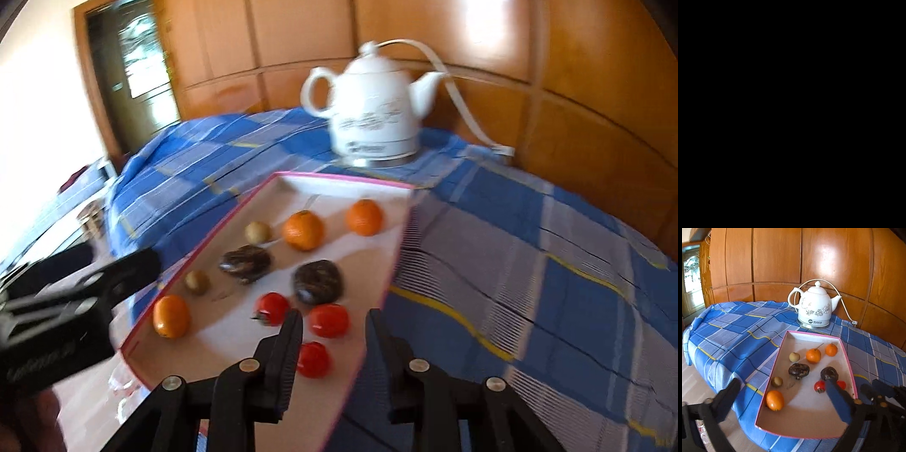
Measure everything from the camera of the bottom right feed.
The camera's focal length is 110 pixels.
- What distance separates the shallow pink-edged cardboard tray seen at (782, 347) from point (833, 314)? No need to be exact.
- 17 inches.
- I'm trying to figure out if point (798, 385) or the shallow pink-edged cardboard tray seen at (782, 347) is closer to the camera. Which?
- Point (798, 385).
- Check which of point (766, 260) and point (810, 334) is farther from the camera.
- Point (766, 260).
